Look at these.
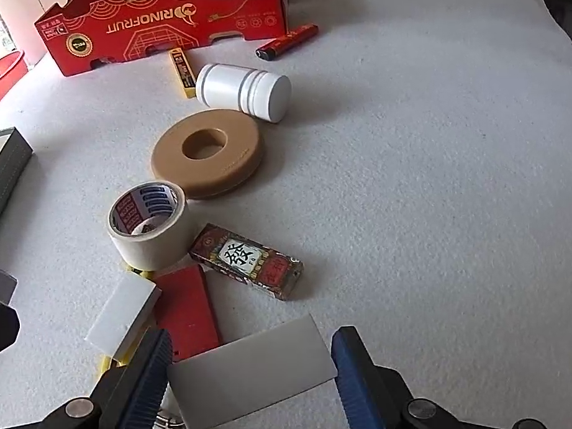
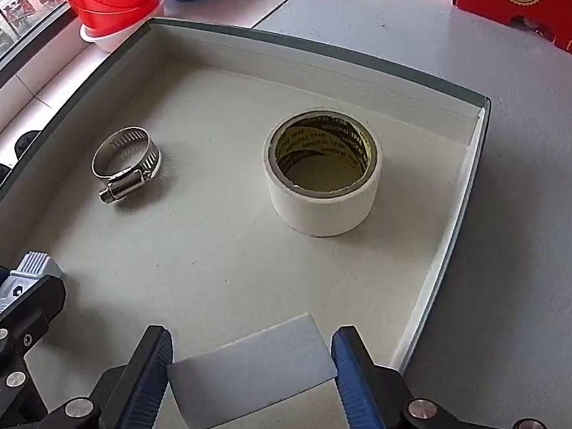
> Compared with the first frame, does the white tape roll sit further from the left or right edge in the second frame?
Left
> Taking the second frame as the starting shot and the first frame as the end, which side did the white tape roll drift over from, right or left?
Right
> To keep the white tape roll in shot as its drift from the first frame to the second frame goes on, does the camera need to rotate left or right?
Right
